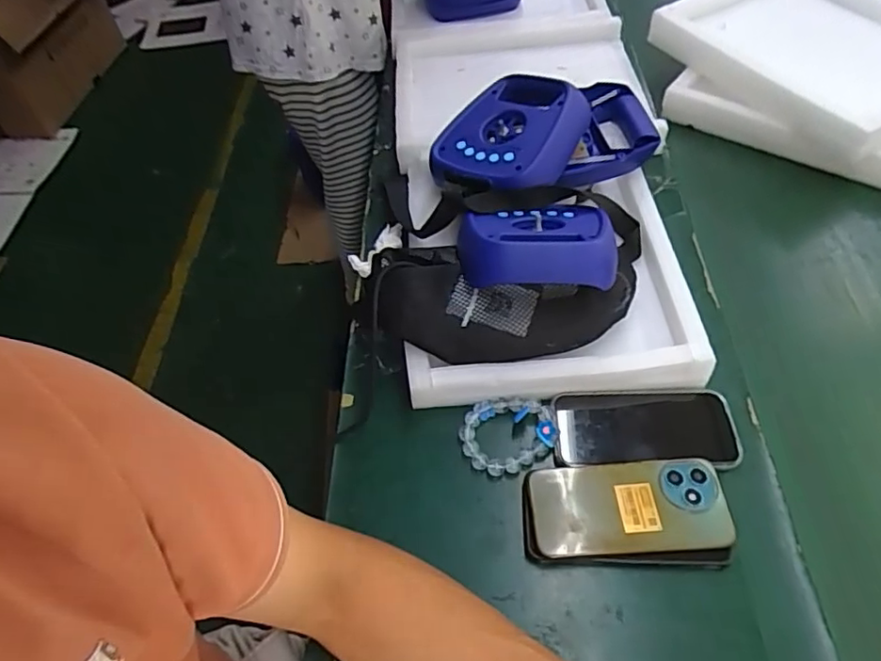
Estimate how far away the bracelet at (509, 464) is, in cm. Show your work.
Edges: (458, 437), (556, 437)
Physical size parallel to the image plane: about 9.0 cm
Apparent size = 556 - 458 = 98 px
Focal length: about 580 px
Depth = focal length * physical size / apparent size = 580 * 9.0 / 98 = 53.3 cm
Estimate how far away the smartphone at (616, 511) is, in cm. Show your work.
Edges: (523, 511), (730, 512)
Physical size parallel to the image plane: about 17.2 cm
Apparent size = sqrt((730 - 523)^2 + (512 - 511)^2) = 207 px
Depth = focal length * physical size / apparent size = 580 * 17.2 / 207 = 48.2 cm
